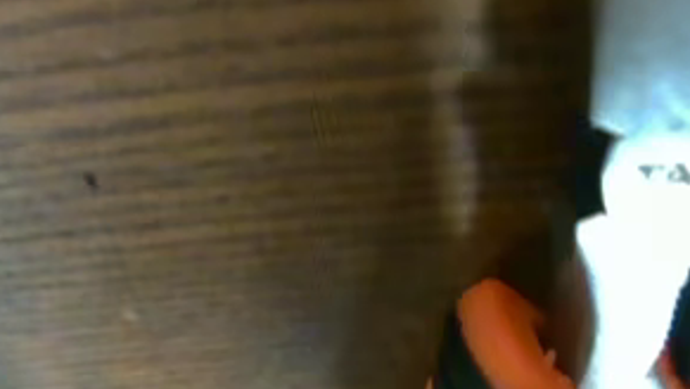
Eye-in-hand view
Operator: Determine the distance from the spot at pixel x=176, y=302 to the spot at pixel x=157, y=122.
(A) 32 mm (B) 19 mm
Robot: (B)
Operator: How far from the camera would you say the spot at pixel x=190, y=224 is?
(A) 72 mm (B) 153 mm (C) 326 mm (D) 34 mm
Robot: (A)
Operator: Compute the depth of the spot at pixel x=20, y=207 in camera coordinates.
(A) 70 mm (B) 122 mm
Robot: (A)
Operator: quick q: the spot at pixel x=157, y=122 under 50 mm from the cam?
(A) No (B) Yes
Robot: (A)
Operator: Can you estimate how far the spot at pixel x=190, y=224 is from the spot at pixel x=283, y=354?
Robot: 18 mm
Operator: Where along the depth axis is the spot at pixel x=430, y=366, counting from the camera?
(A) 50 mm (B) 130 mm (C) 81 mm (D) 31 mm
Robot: (C)
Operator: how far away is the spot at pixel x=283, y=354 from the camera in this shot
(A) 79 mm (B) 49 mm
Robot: (A)
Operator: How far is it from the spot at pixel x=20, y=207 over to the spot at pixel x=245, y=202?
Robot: 21 mm
